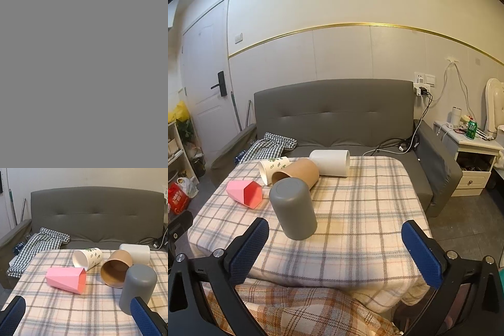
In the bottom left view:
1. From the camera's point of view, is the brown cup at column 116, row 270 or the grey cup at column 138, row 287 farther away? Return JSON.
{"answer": "brown cup"}
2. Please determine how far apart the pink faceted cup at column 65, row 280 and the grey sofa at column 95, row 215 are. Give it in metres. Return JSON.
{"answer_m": 0.822}
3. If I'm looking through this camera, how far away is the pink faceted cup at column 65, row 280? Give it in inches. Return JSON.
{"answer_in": 12.6}
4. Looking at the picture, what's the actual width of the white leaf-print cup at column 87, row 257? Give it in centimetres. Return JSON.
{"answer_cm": 6.3}
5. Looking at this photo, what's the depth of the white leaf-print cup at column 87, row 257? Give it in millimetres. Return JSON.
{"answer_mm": 383}
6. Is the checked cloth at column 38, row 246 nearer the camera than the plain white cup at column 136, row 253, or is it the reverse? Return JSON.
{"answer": "plain white cup"}
